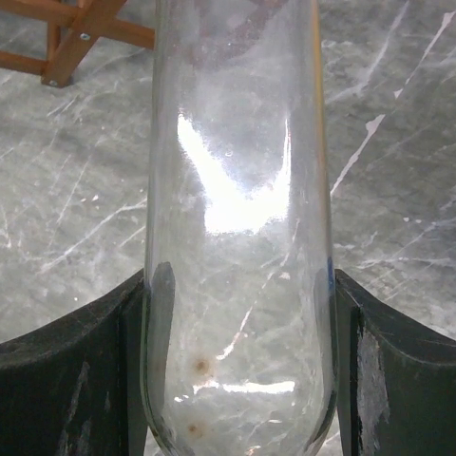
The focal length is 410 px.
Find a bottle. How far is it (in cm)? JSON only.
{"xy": [240, 385], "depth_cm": 10.5}
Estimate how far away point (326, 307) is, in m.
0.117
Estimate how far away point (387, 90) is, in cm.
38.3
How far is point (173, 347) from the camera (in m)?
0.108
